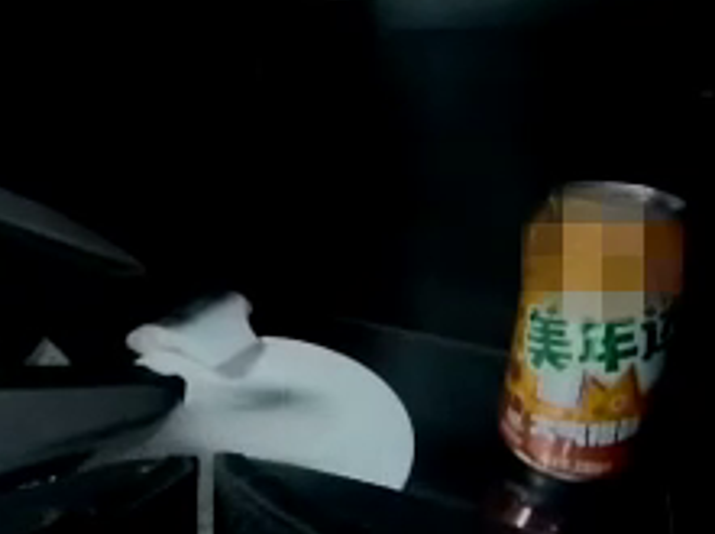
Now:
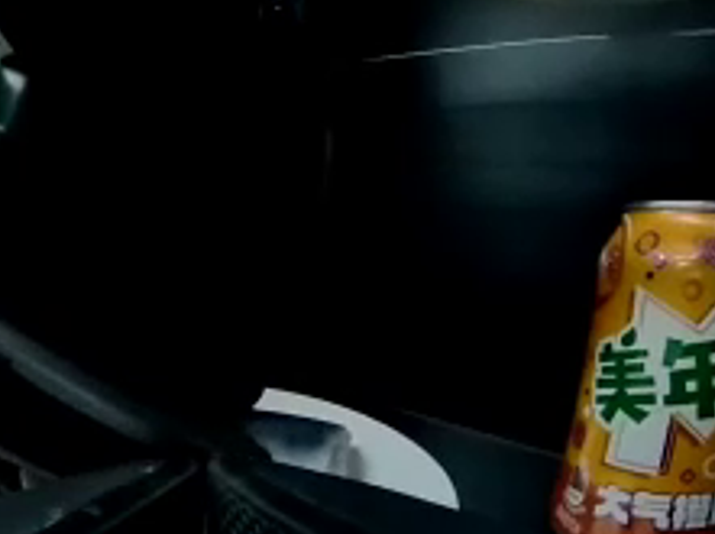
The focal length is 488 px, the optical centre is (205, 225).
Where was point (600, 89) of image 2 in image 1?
[528, 19]
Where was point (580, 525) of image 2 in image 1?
[521, 439]
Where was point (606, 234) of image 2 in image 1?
[534, 156]
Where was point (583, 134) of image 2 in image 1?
[512, 63]
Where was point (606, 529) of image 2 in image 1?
[540, 444]
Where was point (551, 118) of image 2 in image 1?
[481, 48]
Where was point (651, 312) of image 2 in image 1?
[570, 291]
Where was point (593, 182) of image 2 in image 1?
[522, 109]
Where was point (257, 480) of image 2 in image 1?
on the gripper
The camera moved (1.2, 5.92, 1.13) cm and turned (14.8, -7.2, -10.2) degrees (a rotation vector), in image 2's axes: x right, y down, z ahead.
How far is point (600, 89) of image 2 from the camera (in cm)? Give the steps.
Same point in image 1: (528, 19)
Lens distortion: too large to triangulate
Depth by eye ≈ 23.8 cm
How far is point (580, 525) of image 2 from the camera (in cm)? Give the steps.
Same point in image 1: (521, 439)
Lens distortion: too large to triangulate
Depth by eye ≈ 11.7 cm
